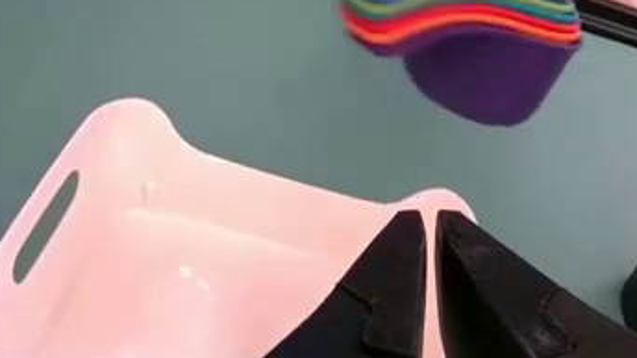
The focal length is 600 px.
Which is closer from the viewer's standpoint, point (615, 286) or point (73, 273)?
point (73, 273)

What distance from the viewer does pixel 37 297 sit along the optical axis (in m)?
0.28

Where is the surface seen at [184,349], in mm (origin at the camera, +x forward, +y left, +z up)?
(309, 65, -83)

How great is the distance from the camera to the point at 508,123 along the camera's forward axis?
298 millimetres

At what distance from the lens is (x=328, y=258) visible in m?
0.36

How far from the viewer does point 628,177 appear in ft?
1.55

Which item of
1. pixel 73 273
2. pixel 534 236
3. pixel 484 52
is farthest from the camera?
pixel 534 236

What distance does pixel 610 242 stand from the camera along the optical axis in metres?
0.42

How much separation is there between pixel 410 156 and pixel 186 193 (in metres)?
0.17

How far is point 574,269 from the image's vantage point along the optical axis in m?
0.40

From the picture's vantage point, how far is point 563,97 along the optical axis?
0.52 metres

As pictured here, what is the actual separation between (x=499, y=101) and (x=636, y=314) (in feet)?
0.62

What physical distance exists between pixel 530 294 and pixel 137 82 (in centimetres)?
38.0

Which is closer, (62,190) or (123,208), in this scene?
(62,190)

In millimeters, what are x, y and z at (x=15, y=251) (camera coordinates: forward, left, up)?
(253, 119, -28)

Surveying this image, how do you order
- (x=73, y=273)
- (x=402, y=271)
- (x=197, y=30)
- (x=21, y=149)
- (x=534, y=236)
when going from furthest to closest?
1. (x=197, y=30)
2. (x=534, y=236)
3. (x=21, y=149)
4. (x=73, y=273)
5. (x=402, y=271)

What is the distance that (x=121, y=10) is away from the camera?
45.6cm

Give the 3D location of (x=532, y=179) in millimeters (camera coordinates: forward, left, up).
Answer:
(447, -163, 0)

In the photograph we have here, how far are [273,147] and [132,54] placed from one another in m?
0.12

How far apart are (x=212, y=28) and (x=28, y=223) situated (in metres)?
0.25

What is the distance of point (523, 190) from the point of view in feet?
1.43

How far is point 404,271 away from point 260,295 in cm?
26.4

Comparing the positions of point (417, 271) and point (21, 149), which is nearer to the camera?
point (417, 271)
